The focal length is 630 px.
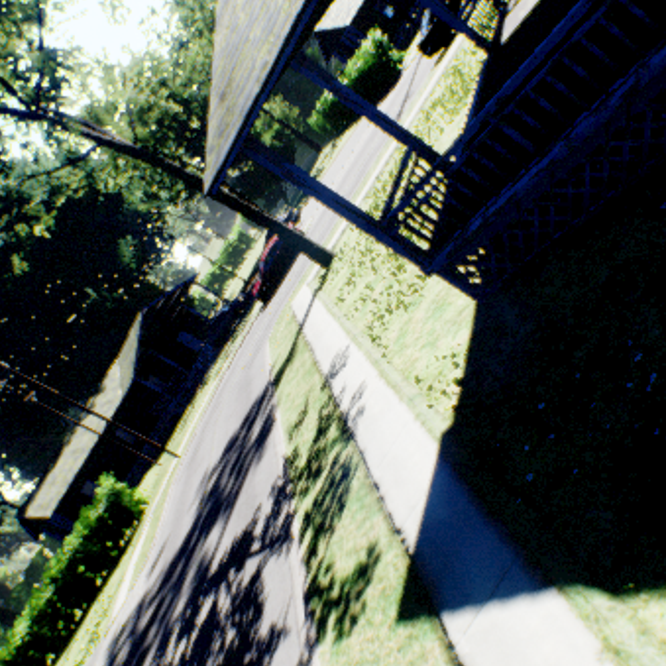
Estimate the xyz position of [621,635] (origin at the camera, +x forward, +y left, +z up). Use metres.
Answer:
(4.43, -2.07, -2.17)

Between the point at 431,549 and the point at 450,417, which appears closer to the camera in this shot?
the point at 431,549

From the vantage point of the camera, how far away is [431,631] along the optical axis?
640cm

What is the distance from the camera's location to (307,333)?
68.8 feet

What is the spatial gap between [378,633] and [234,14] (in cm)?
909

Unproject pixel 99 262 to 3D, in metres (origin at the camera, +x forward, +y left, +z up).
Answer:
(69.57, 25.63, 7.69)

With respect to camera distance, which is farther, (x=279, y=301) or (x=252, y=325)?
(x=252, y=325)

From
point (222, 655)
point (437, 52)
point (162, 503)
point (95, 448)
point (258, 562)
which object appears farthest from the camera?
point (95, 448)

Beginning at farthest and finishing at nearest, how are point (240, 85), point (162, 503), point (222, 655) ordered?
point (162, 503), point (222, 655), point (240, 85)

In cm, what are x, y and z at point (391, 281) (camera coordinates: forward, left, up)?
(1544, -146, 124)

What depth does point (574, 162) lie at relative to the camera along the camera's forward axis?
7.88m

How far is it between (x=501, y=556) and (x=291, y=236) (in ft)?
64.4

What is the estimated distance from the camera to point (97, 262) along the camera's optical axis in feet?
233

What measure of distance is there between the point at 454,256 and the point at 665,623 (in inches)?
241

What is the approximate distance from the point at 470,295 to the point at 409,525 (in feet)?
12.5

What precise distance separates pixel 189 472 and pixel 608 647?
25.7 meters

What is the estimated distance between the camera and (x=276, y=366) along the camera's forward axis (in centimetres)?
2280

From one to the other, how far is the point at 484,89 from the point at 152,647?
53.2 ft

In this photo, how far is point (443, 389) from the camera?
9410mm

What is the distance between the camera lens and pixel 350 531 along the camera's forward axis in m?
9.45

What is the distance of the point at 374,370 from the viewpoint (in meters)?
12.6

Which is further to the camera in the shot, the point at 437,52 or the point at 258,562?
the point at 437,52

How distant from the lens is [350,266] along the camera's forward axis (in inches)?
829
